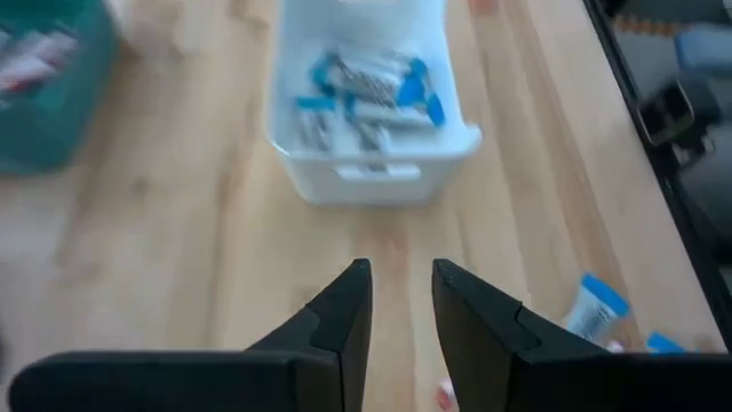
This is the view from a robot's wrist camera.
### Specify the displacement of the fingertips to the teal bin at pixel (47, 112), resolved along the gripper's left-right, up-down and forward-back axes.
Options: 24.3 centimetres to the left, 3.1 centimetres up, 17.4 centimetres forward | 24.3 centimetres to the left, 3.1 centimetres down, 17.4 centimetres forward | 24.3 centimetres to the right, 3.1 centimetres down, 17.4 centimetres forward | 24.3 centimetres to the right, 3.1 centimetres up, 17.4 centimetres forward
24.3 centimetres to the left, 3.1 centimetres up, 17.4 centimetres forward

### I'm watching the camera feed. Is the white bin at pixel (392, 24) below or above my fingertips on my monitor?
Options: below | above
above

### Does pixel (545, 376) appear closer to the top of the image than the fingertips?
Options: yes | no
no

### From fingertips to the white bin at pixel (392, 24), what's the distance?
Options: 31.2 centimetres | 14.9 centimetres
31.2 centimetres

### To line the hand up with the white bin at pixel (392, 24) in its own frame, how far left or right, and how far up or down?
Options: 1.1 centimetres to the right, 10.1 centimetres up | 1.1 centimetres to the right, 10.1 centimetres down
1.1 centimetres to the right, 10.1 centimetres up

